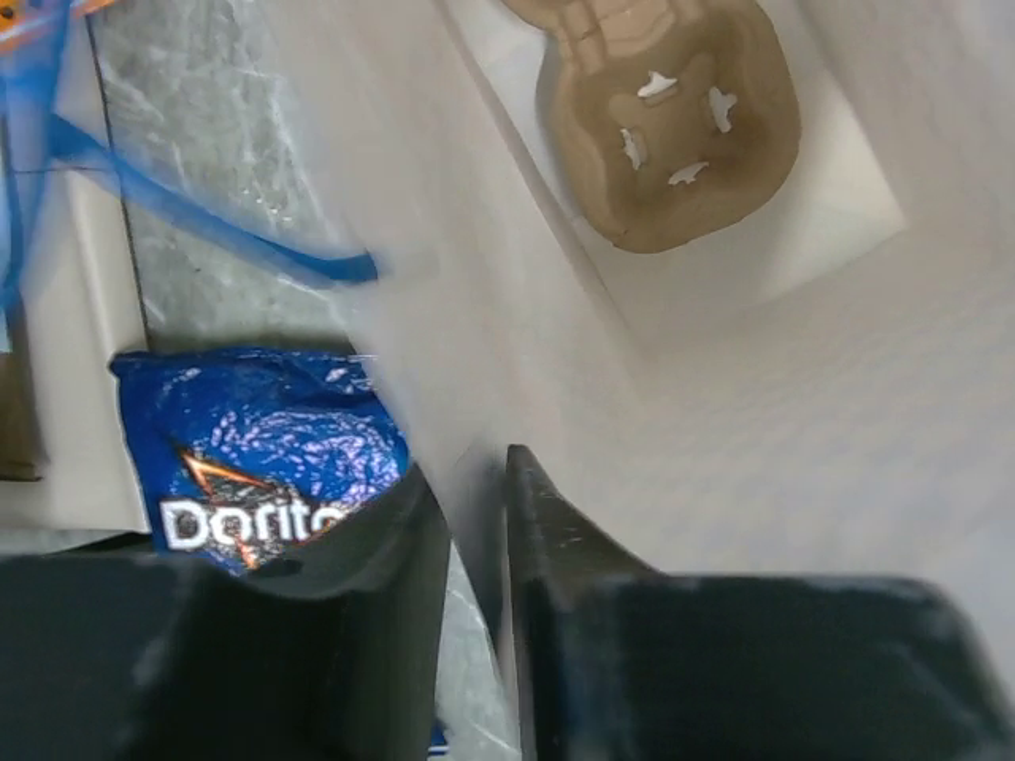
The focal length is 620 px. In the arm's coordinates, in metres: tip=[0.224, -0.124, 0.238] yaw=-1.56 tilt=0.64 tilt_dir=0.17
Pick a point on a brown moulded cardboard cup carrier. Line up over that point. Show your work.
Brown moulded cardboard cup carrier: pixel (674, 118)
Spot straight below the gripper: (545, 321)
Offset right in the image ≈ 0.064 m
Offset up in the image ≈ 0.107 m
Image right, in the arm's axes = (cos(yaw), sin(yaw)) = (cos(-1.56), sin(-1.56)) = (0.011, -1.000)
Image up, in the arm's axes = (-sin(yaw), cos(yaw)) = (1.000, 0.011)
Move = offset right × image right + offset up × image up = 0.064 × (0.011, -1.000) + 0.107 × (1.000, 0.011) = (0.108, -0.063) m
Goal = tip + move = (0.224, -0.124) + (0.108, -0.063) = (0.332, -0.187) m
Distance to move = √(0.108² + (-0.063)²) = 0.125 m
Lined up to begin with (within 0.02 m)? 0.125 ≥ 0.02, so no
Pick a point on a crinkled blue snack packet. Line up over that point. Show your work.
Crinkled blue snack packet: pixel (259, 444)
Spot straight below the gripper: (545, 321)
Offset right in the image ≈ -0.166 m
Offset up in the image ≈ -0.072 m
Image right, in the arm's axes = (cos(yaw), sin(yaw)) = (cos(-1.56), sin(-1.56)) = (0.011, -1.000)
Image up, in the arm's axes = (-sin(yaw), cos(yaw)) = (1.000, 0.011)
Move = offset right × image right + offset up × image up = -0.166 × (0.011, -1.000) + (-0.072) × (1.000, 0.011) = (-0.074, 0.165) m
Goal = tip + move = (0.224, -0.124) + (-0.074, 0.165) = (0.150, 0.041) m
Distance to move = √((-0.074)² + 0.165²) = 0.181 m
Lined up to begin with (within 0.02 m)? 0.181 ≥ 0.02, so no
